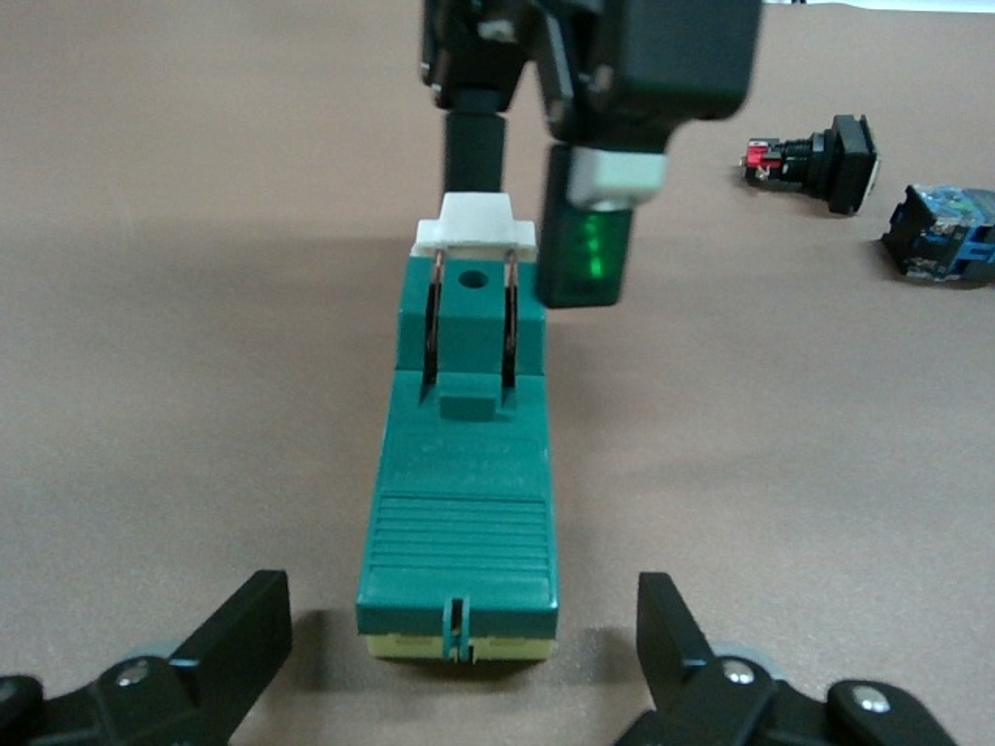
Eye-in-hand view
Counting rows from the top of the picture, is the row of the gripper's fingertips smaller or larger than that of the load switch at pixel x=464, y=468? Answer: Larger
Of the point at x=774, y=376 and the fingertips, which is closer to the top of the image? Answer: The point at x=774, y=376
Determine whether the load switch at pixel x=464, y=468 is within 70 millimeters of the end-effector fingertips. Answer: Yep
